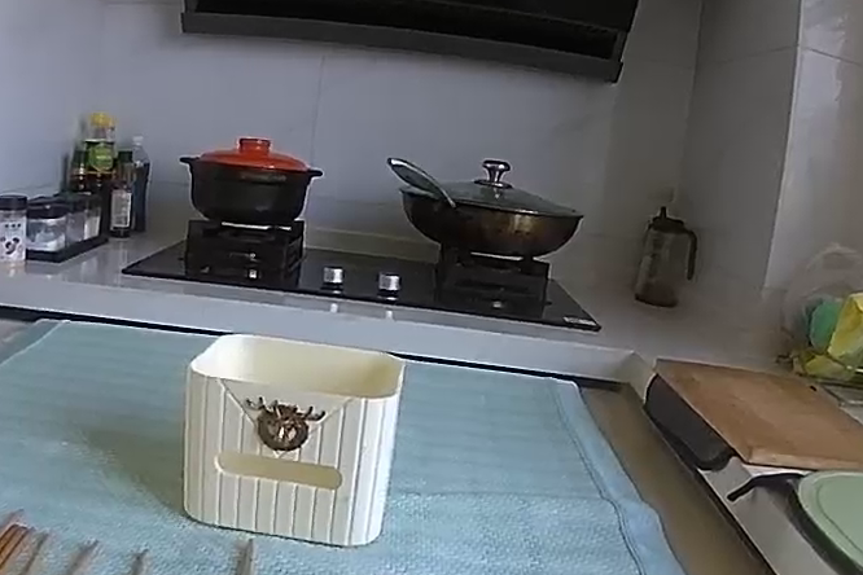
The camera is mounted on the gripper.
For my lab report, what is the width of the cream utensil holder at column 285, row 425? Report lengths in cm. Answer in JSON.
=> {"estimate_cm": 16.0}
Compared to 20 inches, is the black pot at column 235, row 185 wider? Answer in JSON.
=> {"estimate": false}
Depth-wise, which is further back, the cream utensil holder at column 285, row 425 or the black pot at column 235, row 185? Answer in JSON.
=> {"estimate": "black pot"}
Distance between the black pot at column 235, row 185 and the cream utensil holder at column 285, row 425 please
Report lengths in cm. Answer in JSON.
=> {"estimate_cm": 82.9}
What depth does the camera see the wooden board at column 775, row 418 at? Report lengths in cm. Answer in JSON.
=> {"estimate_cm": 79.5}
